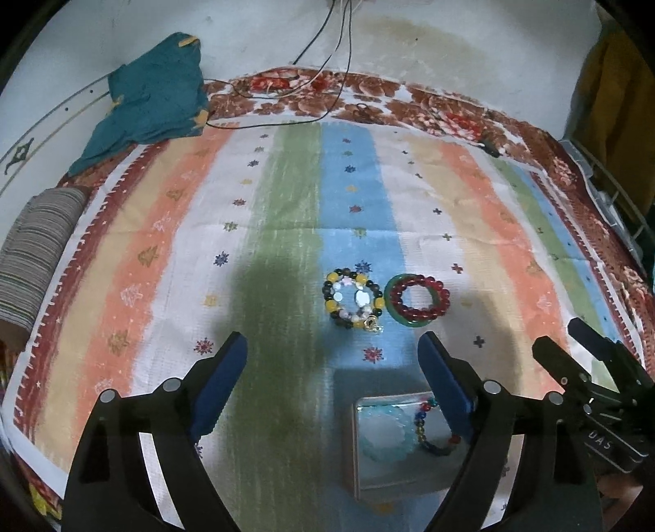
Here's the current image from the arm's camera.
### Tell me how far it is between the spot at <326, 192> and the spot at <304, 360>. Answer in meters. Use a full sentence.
The estimated distance from the spot at <304, 360> to the spot at <326, 192> is 0.278m.

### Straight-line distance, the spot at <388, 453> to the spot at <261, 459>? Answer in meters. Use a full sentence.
The 3D distance between the spot at <388, 453> and the spot at <261, 459> comes to 0.123m.

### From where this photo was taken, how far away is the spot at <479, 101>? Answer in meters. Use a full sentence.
Relative to the camera, the spot at <479, 101> sits at a depth of 0.744m.

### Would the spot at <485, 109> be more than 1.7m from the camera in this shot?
no

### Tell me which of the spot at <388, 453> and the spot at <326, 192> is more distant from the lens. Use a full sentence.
Depth comparison of the spot at <388, 453> and the spot at <326, 192>: the farther is the spot at <326, 192>.

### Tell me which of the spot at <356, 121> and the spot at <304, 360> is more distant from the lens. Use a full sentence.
From the camera's viewpoint, the farther of the spot at <356, 121> and the spot at <304, 360> is the spot at <356, 121>.

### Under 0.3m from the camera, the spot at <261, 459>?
yes

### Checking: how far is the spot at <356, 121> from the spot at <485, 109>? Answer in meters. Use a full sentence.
Between the spot at <356, 121> and the spot at <485, 109>, the distance is 0.643m.

